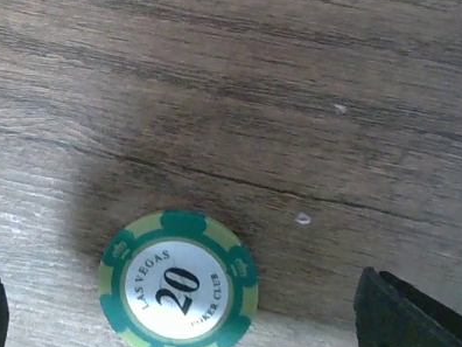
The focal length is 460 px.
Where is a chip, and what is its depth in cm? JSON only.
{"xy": [179, 276], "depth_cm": 11.2}
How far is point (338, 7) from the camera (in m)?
0.101
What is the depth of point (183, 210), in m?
0.112
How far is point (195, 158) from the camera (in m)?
0.110
